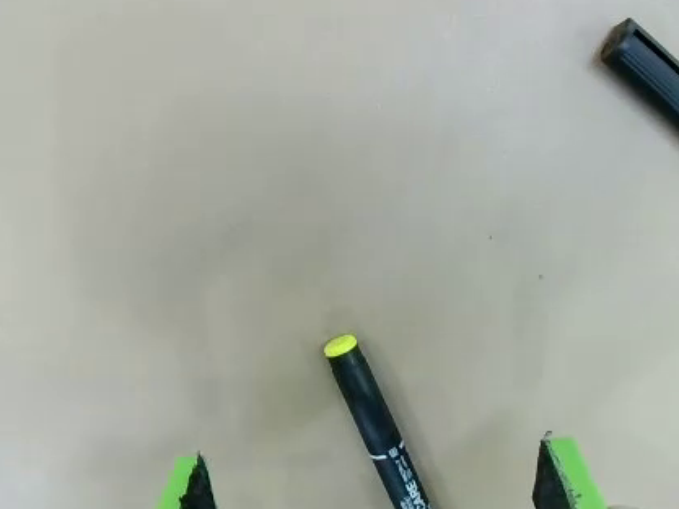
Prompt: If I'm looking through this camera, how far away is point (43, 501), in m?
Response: Maybe 0.173 m.

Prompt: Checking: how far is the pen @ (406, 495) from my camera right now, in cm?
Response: Close to 16.0 cm.

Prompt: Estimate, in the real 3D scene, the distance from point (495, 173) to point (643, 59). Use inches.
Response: 2.0 in

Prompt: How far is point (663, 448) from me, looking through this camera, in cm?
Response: 16.7 cm.

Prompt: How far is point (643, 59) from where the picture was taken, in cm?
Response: Maybe 13.4 cm.

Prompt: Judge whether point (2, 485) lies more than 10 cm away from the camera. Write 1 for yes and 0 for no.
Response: 1

